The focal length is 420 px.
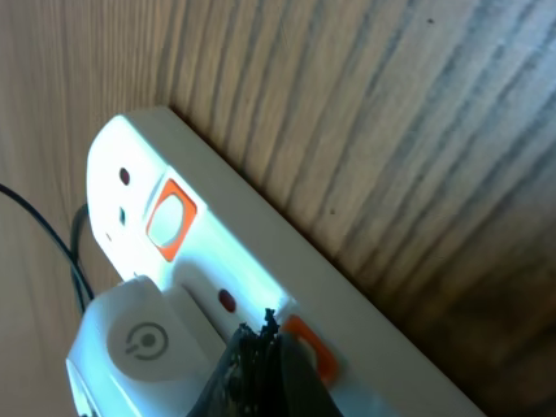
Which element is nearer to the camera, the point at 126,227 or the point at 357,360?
the point at 357,360

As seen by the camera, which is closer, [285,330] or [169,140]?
[285,330]

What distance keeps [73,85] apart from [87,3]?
0.051 m

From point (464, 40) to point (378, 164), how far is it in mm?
30

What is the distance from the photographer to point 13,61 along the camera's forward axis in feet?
0.888

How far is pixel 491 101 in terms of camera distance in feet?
0.237

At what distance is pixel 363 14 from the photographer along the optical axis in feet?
0.276

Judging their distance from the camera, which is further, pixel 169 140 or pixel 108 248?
pixel 108 248

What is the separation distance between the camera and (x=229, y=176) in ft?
0.421

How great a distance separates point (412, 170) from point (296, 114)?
3.3 cm

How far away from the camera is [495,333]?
0.283ft

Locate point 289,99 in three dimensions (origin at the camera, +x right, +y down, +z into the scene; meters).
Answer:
(0.003, -0.028, 0.107)

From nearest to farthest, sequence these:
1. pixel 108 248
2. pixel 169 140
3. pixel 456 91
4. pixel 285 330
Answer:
pixel 456 91
pixel 285 330
pixel 169 140
pixel 108 248

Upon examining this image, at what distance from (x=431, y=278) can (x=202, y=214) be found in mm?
62

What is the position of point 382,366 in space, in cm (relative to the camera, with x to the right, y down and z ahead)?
(2.3, 3.5, 9.4)

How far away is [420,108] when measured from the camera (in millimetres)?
82

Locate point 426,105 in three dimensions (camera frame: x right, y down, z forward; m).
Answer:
(0.029, -0.020, 0.081)

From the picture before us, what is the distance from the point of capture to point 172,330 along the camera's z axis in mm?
104

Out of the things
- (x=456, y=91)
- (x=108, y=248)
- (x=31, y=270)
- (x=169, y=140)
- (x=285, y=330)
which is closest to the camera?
(x=456, y=91)

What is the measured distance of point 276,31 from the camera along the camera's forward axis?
4.02 inches

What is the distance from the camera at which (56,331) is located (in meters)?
0.482

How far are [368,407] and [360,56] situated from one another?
7.4 centimetres

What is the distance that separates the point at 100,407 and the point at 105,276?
0.616ft
